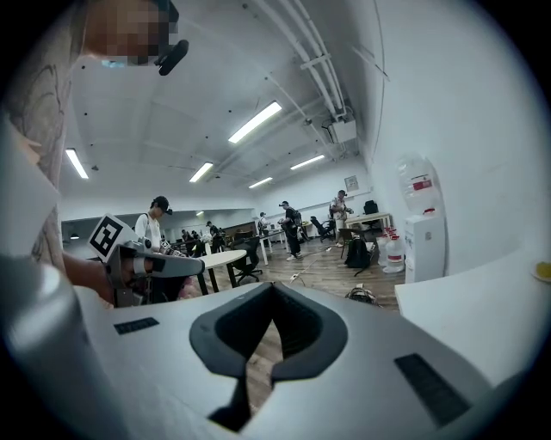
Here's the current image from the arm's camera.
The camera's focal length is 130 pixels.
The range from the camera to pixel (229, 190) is 5744 mm.
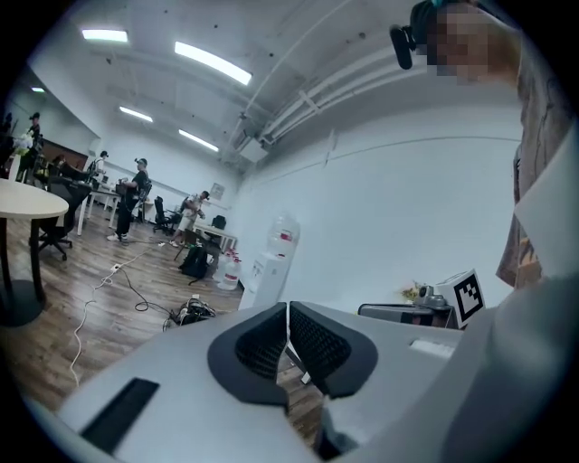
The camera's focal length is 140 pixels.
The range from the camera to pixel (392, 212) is 838 mm.
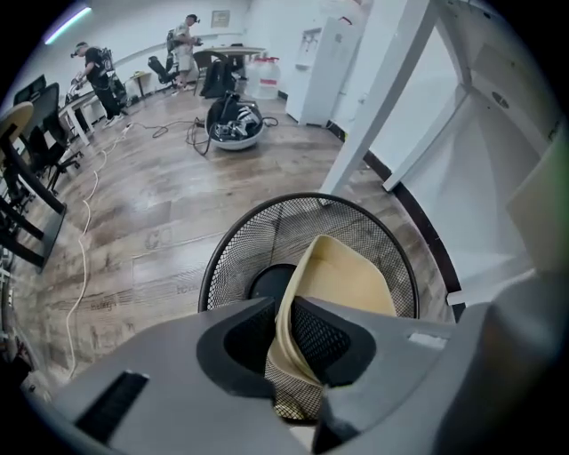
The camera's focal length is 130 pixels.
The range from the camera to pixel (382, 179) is 719 mm.
